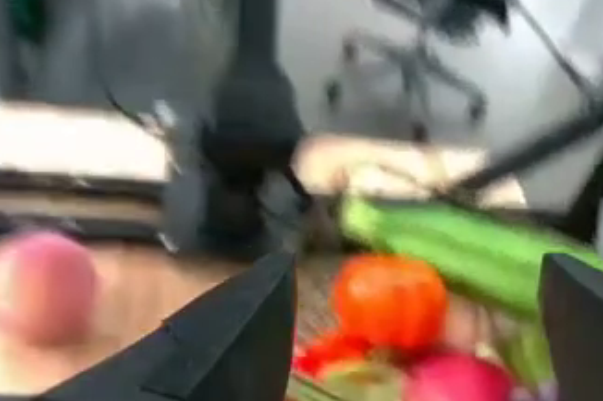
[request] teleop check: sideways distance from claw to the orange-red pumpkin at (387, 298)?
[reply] Left: 0.003 meters.
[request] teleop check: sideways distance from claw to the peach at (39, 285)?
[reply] Left: 0.250 meters.
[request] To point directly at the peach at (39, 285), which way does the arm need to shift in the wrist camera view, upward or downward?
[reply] Down.
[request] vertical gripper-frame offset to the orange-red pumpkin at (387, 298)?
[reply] Down: 0.164 meters.
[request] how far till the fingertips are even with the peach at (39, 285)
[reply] 0.273 meters.
